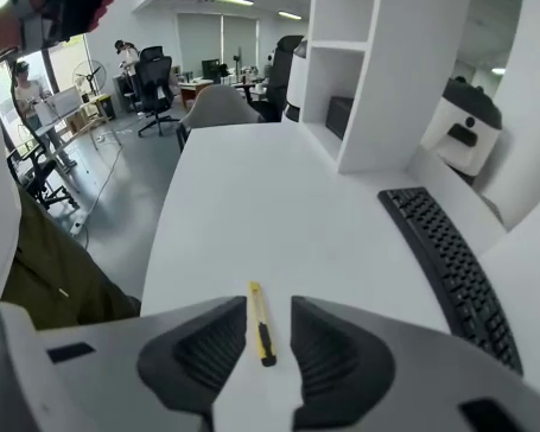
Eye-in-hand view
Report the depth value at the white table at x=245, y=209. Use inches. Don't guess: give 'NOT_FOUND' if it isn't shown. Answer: 11.9 inches
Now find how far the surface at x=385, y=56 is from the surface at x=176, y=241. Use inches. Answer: 17.5 inches
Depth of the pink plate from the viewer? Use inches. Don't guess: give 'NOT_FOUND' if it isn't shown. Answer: NOT_FOUND
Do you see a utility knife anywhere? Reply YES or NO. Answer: YES
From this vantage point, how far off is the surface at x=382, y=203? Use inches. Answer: 12.5 inches
